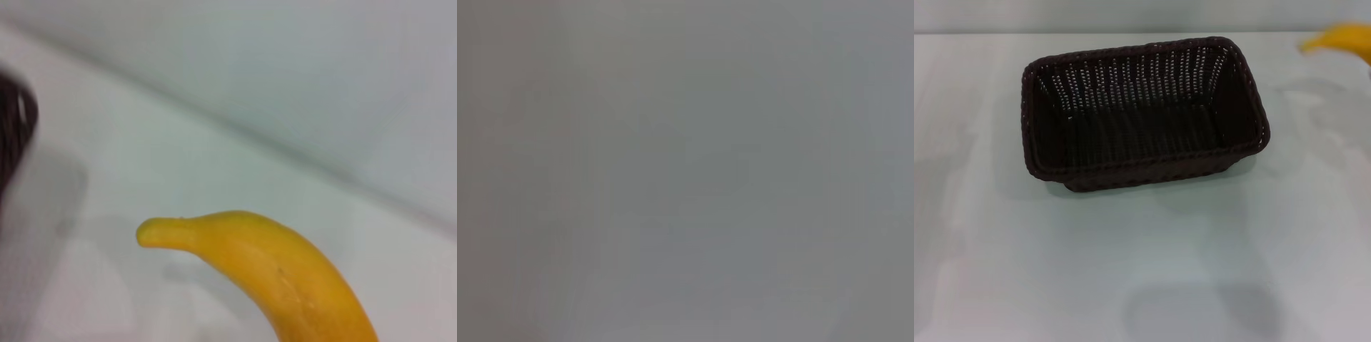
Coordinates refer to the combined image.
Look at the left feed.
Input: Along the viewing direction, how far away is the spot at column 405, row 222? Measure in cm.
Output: Somewhere near 39.2 cm.
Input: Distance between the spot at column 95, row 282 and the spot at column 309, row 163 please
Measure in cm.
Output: 21.3 cm
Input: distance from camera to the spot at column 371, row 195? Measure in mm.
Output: That's 398 mm.
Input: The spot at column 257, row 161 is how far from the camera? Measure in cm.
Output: 39.1 cm from the camera.
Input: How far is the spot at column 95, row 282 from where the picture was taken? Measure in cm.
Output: Its depth is about 29.2 cm.
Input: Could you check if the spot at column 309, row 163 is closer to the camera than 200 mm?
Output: No
